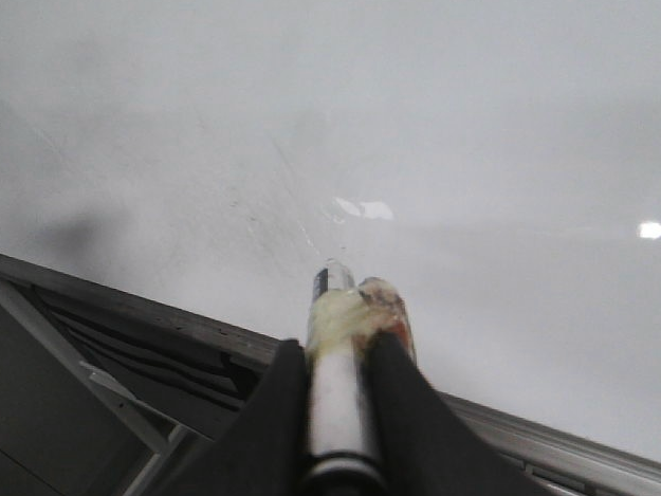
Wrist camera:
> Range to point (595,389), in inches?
9.2
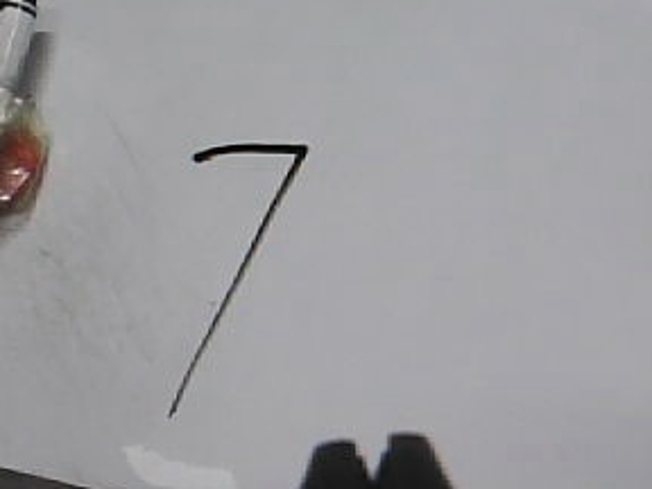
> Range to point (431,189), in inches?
14.1
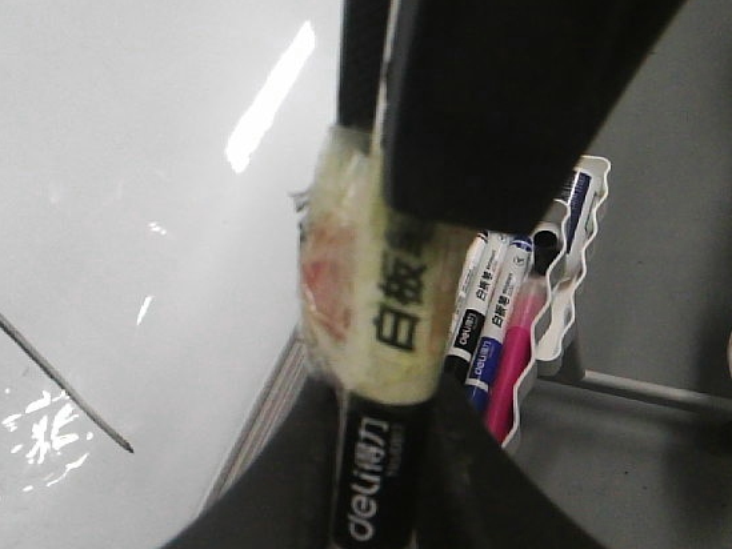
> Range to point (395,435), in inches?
3.6
